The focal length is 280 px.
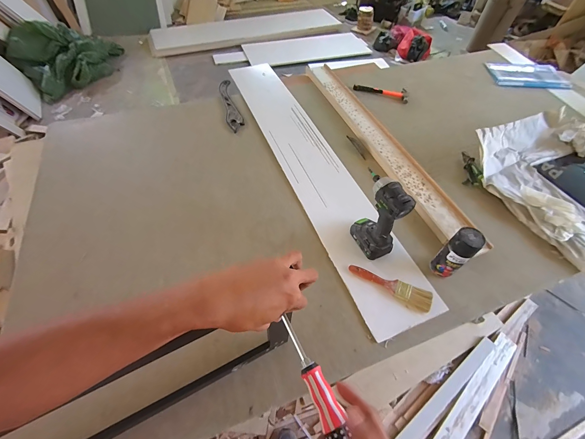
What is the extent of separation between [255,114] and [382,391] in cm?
132.3

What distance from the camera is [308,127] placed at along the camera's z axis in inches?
44.01

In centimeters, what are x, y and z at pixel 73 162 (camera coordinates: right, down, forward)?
(-76.3, -19.8, 95.8)

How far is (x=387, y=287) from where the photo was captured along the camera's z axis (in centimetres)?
72.6

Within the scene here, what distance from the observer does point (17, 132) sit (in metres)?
1.992

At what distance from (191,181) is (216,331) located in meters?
0.510

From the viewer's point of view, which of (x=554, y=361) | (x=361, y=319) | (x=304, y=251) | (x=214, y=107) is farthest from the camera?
(x=554, y=361)

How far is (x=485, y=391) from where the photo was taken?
1.223 metres

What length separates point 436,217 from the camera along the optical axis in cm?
85.7

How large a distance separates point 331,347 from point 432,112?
106.6 cm

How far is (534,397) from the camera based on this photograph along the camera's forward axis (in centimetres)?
123.2

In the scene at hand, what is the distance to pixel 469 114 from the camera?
1157 mm

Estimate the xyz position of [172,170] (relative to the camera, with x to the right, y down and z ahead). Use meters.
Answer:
(-0.432, -0.177, 0.991)

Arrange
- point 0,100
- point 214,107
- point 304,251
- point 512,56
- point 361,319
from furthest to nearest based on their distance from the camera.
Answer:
point 0,100 > point 512,56 > point 214,107 > point 304,251 > point 361,319

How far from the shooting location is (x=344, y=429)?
0.295 meters

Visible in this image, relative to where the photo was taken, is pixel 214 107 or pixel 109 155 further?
pixel 214 107

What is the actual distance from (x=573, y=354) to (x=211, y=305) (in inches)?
74.27

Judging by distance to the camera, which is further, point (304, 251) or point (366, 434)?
point (304, 251)

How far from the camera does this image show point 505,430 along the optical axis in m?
1.163

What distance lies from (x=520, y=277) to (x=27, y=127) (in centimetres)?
304.2

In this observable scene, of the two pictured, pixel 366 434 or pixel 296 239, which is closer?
pixel 366 434

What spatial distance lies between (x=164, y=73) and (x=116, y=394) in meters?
2.586

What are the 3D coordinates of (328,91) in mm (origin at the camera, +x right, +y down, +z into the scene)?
(159, -567, 1225)
